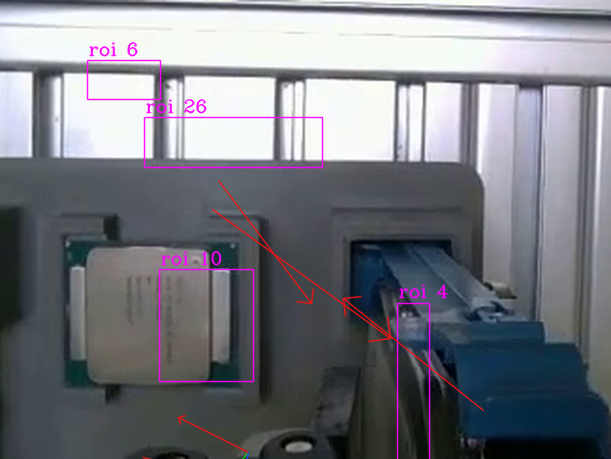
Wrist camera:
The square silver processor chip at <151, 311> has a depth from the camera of 0.238m.
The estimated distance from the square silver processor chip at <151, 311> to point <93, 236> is 0.031m.
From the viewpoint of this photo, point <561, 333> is 0.249m away.
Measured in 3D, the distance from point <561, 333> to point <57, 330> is 0.164m.
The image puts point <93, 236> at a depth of 0.244m.
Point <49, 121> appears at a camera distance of 0.260m.
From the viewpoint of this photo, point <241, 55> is 0.252m away.
